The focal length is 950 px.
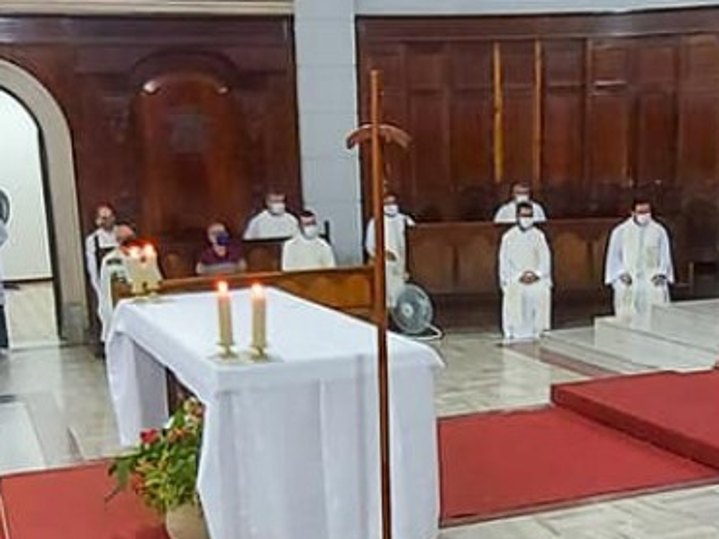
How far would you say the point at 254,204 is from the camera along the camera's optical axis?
9.83m

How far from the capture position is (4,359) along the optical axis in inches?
350

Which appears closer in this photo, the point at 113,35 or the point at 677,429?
the point at 677,429

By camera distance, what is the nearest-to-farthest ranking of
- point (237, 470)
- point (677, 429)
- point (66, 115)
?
point (237, 470) → point (677, 429) → point (66, 115)

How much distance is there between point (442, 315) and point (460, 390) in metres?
2.66

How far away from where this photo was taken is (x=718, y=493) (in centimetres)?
467

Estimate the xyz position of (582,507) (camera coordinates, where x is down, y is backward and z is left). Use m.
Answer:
(1.12, -4.56, -1.06)

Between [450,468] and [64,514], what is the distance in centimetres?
197

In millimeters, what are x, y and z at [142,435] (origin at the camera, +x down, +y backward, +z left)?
(845, -4970, 1112)

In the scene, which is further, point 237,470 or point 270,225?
point 270,225

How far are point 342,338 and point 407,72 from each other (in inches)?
248

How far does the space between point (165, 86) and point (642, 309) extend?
5022mm

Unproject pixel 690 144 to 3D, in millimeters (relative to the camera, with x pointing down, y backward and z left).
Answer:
(-1353, -10096, -3567)

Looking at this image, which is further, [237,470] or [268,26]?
[268,26]

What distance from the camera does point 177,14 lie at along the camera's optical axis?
9279mm

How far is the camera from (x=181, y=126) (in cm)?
946

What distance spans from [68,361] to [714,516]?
606 cm

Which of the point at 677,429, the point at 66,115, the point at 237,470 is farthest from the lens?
the point at 66,115

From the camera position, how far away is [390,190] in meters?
10.1

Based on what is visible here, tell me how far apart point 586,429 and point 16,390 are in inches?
175

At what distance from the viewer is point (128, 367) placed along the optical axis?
533 cm

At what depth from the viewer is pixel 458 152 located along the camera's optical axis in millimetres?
10281

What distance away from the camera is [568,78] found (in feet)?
33.4
